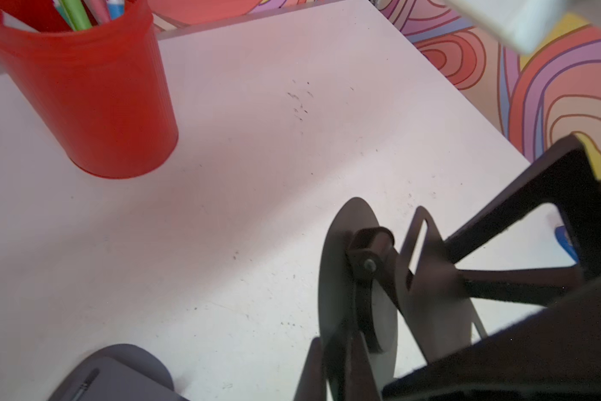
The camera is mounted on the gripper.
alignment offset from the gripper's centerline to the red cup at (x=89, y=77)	left: 16.3 centimetres, up: 6.5 centimetres
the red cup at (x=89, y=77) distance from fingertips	23.1 centimetres
